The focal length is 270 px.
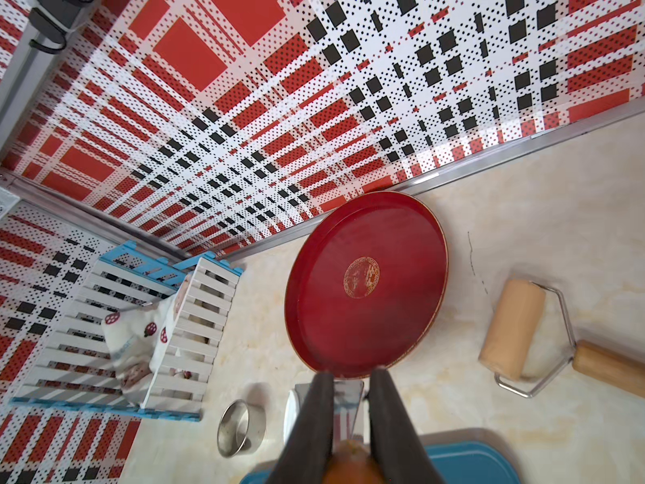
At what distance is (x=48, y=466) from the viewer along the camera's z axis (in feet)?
1.86

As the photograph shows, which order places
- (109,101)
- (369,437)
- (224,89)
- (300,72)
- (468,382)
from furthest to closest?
(109,101) > (224,89) > (300,72) > (468,382) > (369,437)

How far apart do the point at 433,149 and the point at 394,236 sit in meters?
0.18

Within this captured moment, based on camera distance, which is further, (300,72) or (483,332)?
(300,72)

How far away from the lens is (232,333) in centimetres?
60.3

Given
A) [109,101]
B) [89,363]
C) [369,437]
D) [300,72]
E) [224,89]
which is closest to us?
[369,437]

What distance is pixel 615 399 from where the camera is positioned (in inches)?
8.59

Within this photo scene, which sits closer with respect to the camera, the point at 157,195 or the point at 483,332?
the point at 483,332

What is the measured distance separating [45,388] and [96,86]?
537 mm

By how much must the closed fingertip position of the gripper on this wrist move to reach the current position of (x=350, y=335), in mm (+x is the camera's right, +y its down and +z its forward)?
(34, 85, 322)

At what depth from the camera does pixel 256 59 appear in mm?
392

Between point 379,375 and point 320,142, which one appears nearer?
point 379,375

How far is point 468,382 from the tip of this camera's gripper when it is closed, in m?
0.27

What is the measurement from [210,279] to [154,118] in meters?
0.31

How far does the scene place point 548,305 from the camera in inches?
10.95

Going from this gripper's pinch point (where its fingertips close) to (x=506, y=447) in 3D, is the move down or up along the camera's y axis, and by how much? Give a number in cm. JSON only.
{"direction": "down", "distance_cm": 13.8}

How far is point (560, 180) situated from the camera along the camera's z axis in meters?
0.33

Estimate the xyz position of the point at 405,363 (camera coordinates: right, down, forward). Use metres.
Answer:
(0.110, 0.148, 0.349)

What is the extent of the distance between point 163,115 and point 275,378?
458 mm

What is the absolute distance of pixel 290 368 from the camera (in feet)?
1.52

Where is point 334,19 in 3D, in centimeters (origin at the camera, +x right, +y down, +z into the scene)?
(1.6, -26.5, 34.0)

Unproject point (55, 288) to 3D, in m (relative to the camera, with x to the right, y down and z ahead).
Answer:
(-0.575, 0.093, 0.646)

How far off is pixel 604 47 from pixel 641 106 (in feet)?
0.29

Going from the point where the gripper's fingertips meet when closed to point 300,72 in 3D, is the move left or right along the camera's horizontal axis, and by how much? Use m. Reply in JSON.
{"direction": "left", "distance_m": 0.041}

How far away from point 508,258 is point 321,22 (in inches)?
14.61

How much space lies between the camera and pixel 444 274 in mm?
362

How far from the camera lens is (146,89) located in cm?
44.5
